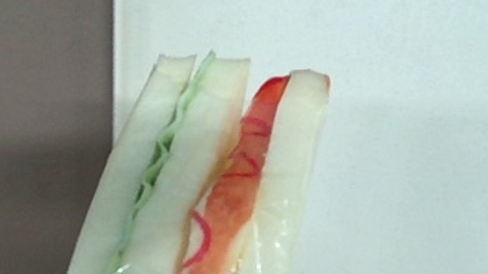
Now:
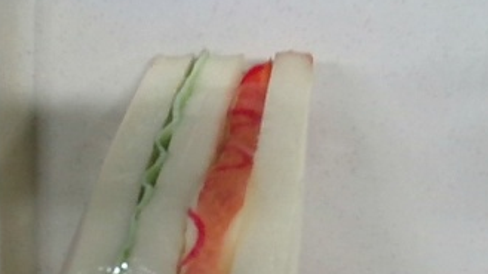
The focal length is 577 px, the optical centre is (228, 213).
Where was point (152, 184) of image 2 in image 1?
moved
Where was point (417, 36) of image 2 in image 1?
out of view
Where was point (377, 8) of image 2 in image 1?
out of view
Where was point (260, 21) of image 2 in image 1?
out of view
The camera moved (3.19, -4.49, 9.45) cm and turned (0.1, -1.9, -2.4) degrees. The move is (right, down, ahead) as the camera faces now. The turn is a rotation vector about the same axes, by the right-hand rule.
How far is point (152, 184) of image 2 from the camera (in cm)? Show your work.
Same point in image 1: it moved, so can't triangulate
Depth ~ 12.9 cm
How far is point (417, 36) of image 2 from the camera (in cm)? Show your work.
Same point in image 1: out of view, so can't triangulate
Depth ~ 17.5 cm
